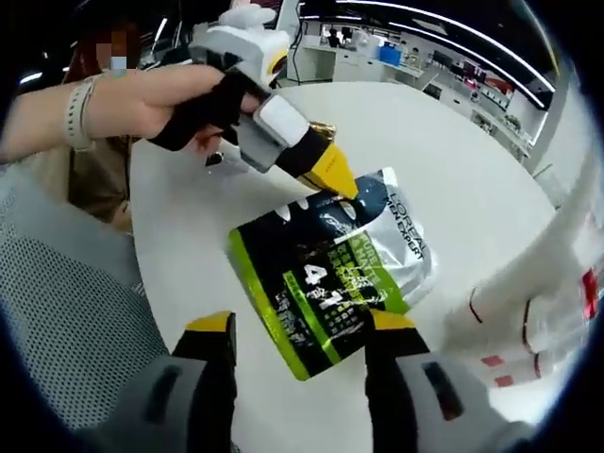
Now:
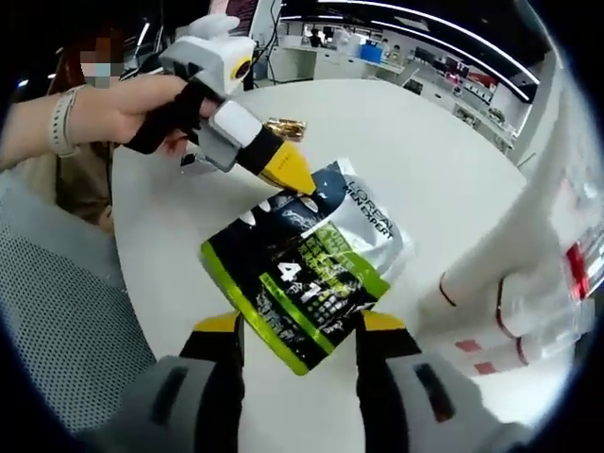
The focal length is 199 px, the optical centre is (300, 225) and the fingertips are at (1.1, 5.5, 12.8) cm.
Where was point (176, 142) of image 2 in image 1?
[209, 139]
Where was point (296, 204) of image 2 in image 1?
[335, 207]
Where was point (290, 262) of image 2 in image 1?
[317, 266]
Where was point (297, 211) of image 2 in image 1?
[334, 215]
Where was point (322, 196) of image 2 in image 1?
[362, 203]
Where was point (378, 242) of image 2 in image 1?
[408, 261]
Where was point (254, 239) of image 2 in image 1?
[286, 235]
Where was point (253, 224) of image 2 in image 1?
[288, 219]
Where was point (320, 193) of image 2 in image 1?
[360, 200]
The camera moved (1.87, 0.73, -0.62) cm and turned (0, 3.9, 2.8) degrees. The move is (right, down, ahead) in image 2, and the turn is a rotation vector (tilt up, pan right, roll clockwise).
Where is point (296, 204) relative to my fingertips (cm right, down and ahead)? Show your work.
In image 1: (335, 207)
Lens distortion: small
With the camera's turn undone = (335, 207) rotated by (0, -3.9, -2.8) degrees = (320, 206)
Shift in x = 320 - 296 = 24 px
Pixels from centre = 320 - 300 = 20 px
Depth = (focal length · move right - pixels from centre · move ahead) / shift = (199 · 1.87 - 20 · (-0.62)) / 24 = (372.13 - (-12.4)) / 24 = 384.53 / 24 = 16.0 cm
Right of the camera = (x - centre x) · depth / focal length = (296 - 300) · 16.0 / 199 = -0.3 cm
Down from the camera = (y - centre y) · depth / focal length = (204 - 225) · 16.0 / 199 = -1.7 cm
Offset = (right, down, depth) - fingertips = (-0.3, -1.7, 16.0) - (1.1, 5.5, 12.8) = (-1.4, -7.2, 3.2) cm
Between the fingers? no
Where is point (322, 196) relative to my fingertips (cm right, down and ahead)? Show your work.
In image 1: (362, 203)
Lens distortion: small
With the camera's turn undone = (362, 203) rotated by (0, -3.9, -2.8) degrees = (346, 201)
Shift in x = 346 - 322 = 24 px
Pixels from centre = 346 - 300 = 46 px
Depth = (focal length · move right - pixels from centre · move ahead) / shift = (199 · 1.87 - 46 · (-0.62)) / 24 = (372.13 - (-28.52)) / 24 = 400.65 / 24 = 16.7 cm
Right of the camera = (x - centre x) · depth / focal length = (322 - 300) · 16.7 / 199 = 1.8 cm
Down from the camera = (y - centre y) · depth / focal length = (196 - 225) · 16.7 / 199 = -2.4 cm
Offset = (right, down, depth) - fingertips = (1.8, -2.4, 16.7) - (1.1, 5.5, 12.8) = (0.7, -7.9, 3.9) cm
Between the fingers? no
